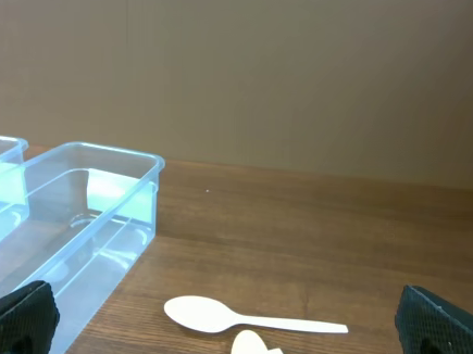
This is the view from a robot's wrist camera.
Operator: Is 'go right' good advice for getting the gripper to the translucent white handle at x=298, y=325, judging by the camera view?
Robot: yes
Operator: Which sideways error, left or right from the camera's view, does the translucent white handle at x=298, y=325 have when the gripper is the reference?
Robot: right
